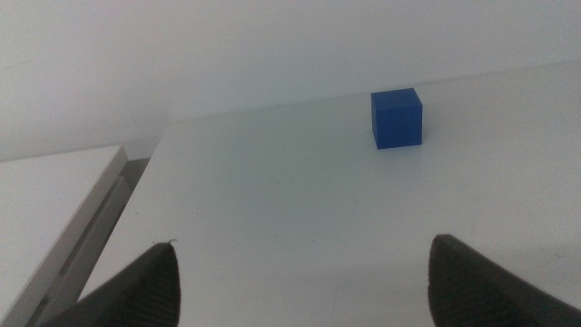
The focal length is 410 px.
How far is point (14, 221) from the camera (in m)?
0.468
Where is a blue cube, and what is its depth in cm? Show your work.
Pixel: (396, 104)
Edge pixels: (394, 91), (400, 147)
Span in the image = sqrt((400 - 394)^2 + (147 - 91)^2) = 56 px
True span: about 6.5 cm
Depth = focal length * true span / span in the image = 410 * 6.5 / 56 = 47.6 cm
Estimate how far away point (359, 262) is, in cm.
33.9
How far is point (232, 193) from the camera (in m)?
0.451
